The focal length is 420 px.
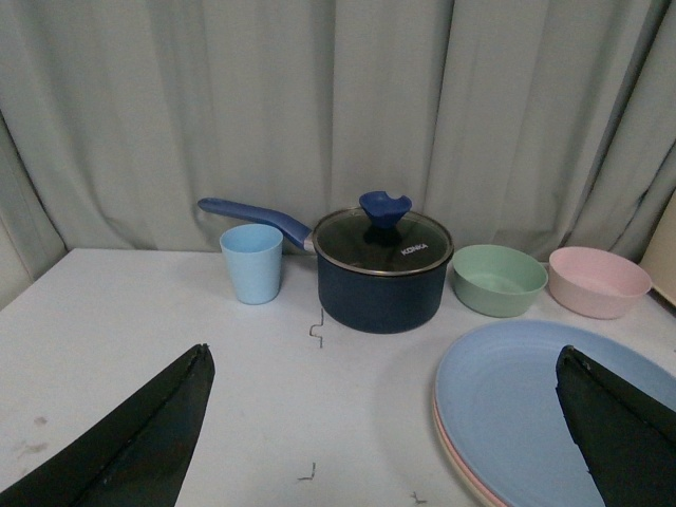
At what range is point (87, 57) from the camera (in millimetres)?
488

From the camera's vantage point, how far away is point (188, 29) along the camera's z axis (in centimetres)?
47.0

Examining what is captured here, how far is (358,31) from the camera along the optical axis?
0.456 metres

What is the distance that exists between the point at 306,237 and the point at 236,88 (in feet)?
0.647

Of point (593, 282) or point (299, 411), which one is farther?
point (593, 282)

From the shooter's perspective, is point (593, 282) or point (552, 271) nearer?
point (552, 271)

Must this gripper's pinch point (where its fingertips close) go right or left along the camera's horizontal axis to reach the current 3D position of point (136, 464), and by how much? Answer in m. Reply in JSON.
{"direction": "left", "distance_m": 0.043}

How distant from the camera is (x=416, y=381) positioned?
0.434 m

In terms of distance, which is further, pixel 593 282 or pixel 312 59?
pixel 593 282

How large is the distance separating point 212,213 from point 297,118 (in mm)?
190

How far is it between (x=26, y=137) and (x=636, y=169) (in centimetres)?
78.1

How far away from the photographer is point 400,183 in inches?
22.45

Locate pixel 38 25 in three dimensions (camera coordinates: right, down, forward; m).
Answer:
(-0.332, -0.260, 0.464)

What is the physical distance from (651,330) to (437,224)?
0.958 feet

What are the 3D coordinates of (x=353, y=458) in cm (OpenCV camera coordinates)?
(1.3, 17.0, 35.8)

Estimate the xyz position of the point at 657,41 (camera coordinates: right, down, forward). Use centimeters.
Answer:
(35.3, -24.0, 46.2)

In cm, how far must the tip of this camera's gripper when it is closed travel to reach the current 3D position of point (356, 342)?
39.5

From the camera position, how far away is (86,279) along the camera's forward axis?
1.939 feet

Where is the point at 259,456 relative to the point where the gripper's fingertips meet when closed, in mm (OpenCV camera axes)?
(-76, 148, 259)

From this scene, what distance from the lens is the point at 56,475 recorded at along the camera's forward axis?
62mm

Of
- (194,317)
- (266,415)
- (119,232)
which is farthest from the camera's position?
(119,232)

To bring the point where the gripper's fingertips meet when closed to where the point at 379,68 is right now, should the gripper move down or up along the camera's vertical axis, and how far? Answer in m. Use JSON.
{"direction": "up", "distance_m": 0.241}

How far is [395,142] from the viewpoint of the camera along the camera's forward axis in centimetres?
53.5

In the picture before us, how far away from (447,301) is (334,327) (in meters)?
0.159

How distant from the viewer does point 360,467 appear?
35.1 cm

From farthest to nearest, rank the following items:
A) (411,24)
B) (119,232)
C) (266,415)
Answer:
(119,232), (411,24), (266,415)

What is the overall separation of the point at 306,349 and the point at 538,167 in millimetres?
383
